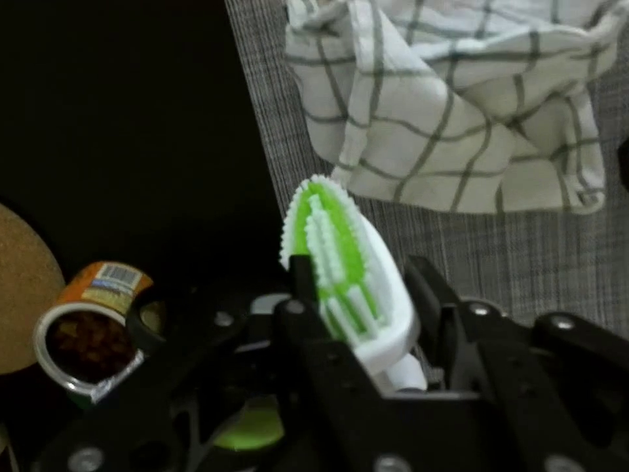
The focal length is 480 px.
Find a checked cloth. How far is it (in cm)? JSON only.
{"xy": [436, 132], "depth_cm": 25.7}
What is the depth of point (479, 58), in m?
0.235
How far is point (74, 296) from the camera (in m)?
0.347
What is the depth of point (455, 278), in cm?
38.5
